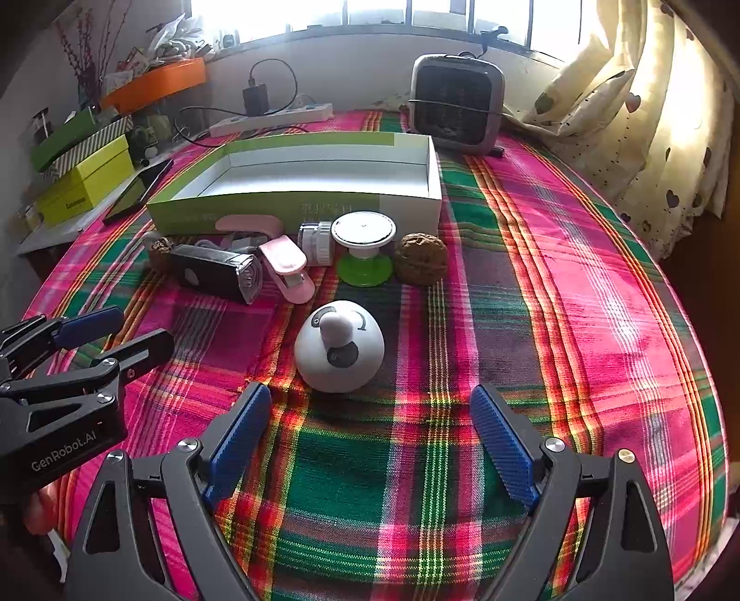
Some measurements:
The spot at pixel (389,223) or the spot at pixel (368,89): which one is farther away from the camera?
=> the spot at pixel (368,89)
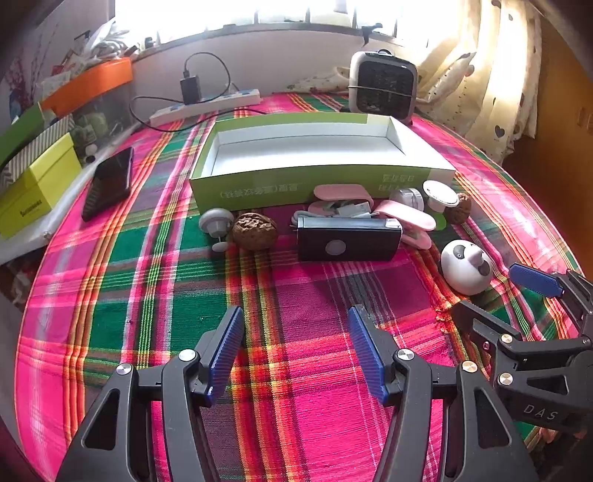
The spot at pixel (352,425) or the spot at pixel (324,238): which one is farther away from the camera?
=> the spot at pixel (324,238)
